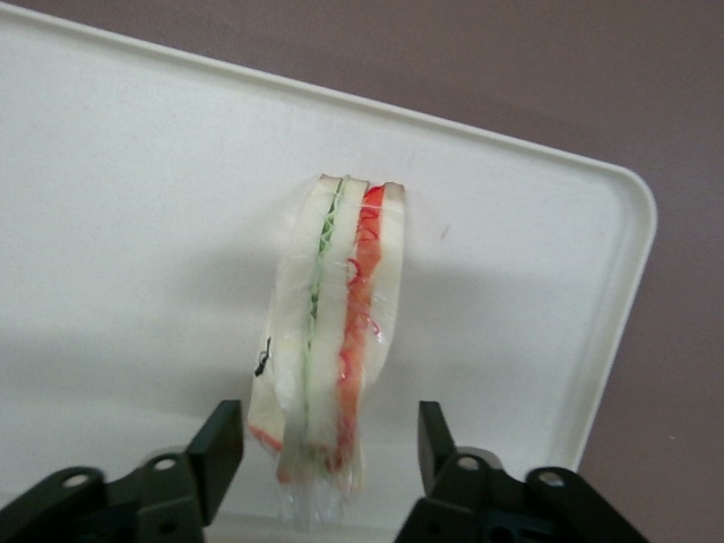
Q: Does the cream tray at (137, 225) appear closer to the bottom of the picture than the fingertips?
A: no
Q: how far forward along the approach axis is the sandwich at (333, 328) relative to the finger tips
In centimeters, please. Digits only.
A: 2.2
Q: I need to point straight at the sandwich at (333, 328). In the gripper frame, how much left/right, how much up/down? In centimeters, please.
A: left: 0.1, then up: 2.8
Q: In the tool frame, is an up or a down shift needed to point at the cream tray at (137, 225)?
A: up
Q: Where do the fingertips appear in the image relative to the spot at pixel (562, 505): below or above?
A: above
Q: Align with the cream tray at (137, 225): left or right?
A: left
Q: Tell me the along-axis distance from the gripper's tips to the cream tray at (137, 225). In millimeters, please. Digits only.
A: 70
